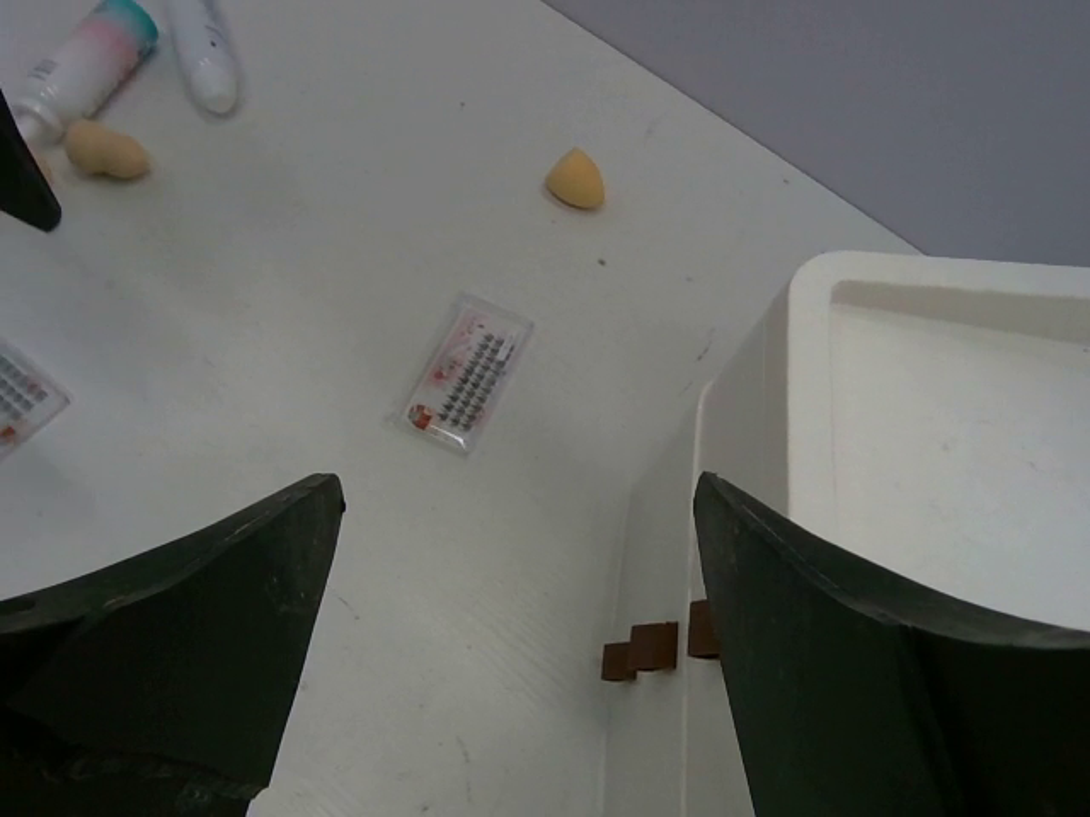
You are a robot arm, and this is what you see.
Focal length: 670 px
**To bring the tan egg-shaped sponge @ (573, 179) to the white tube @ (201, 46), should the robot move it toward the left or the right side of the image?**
left

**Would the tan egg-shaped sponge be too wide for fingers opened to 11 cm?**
No

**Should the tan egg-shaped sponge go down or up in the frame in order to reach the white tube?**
up

